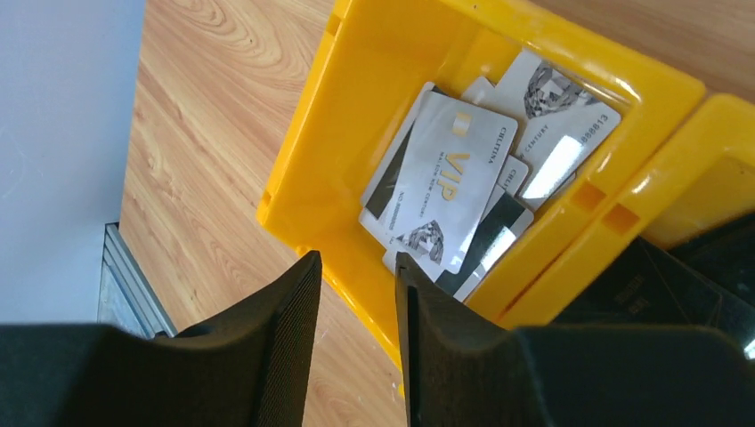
(1) How far should the end effector advance along its axis to be level with the yellow bin at (x=400, y=44)? I need it in inches.
Solution: 3.4in.
(2) Should the hand be moved left or right to match up with the yellow bin at (x=400, y=44)?
Solution: Right.
